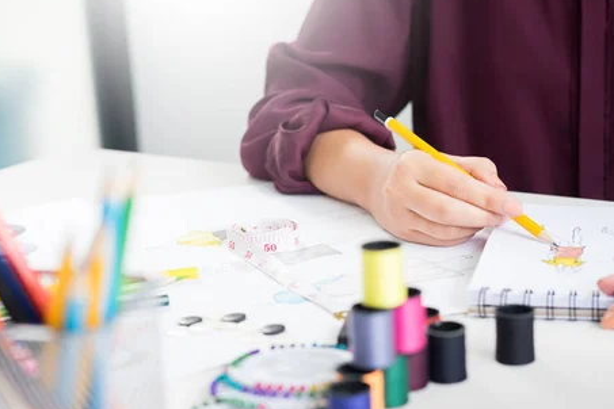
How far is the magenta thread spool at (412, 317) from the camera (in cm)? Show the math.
Endpoints: (409, 287), (411, 355)
True size ≈ 3.7 cm
Size in the image = √((411 - 409)² + (355 - 287)²) = 68 px
Focal length ≈ 910 px
Depth = focal length · true size / size in the image = 910 · 3.7 / 68 = 49.5 cm
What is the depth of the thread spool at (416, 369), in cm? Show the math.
Endpoints: (417, 352), (419, 389)
True size ≈ 2.2 cm
Size in the image = √((419 - 417)² + (389 - 352)²) = 37 px
Depth = focal length · true size / size in the image = 910 · 2.2 / 37 = 54.1 cm
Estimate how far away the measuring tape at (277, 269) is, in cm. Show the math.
Endpoints: (227, 229), (339, 320)
True size ≈ 13.1 cm
Size in the image = √((339 - 227)² + (320 - 229)²) = 144 px
Depth = focal length · true size / size in the image = 910 · 13.1 / 144 = 82.8 cm
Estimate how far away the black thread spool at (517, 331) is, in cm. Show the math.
Endpoints: (514, 304), (514, 365)
True size ≈ 3.9 cm
Size in the image = 365 - 304 = 61 px
Depth = focal length · true size / size in the image = 910 · 3.9 / 61 = 58.2 cm
